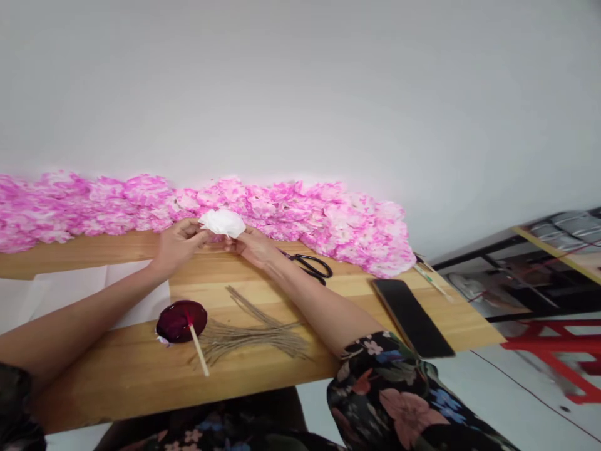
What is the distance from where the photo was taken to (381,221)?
51.5 centimetres

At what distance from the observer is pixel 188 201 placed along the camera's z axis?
329mm

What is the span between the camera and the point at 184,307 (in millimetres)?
246

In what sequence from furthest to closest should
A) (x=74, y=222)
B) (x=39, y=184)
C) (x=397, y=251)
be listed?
(x=397, y=251) → (x=74, y=222) → (x=39, y=184)

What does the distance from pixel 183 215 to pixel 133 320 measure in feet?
0.783

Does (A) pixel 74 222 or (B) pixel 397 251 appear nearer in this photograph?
(A) pixel 74 222

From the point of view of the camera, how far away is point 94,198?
244mm

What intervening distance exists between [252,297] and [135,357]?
18.9 cm

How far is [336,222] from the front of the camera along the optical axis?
17.19 inches

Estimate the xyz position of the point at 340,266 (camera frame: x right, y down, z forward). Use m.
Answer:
(0.082, 0.120, 0.477)

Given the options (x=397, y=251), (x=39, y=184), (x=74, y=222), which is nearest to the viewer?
(x=39, y=184)

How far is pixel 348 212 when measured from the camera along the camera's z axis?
1.419ft

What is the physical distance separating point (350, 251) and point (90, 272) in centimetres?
49.1

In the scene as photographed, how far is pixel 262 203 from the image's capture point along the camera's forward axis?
15.11 inches

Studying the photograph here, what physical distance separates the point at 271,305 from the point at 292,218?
226mm

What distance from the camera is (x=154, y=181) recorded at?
0.287 metres

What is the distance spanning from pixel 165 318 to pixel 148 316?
0.162 feet

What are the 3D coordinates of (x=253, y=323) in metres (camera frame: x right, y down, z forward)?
(-0.073, 0.205, 0.302)

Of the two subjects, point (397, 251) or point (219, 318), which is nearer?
point (219, 318)

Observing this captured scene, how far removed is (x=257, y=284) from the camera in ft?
1.172

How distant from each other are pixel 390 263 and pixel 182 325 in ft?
1.397

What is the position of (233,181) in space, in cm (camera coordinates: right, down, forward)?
(-12.3, -11.0, 34.7)

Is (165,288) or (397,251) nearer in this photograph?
(165,288)
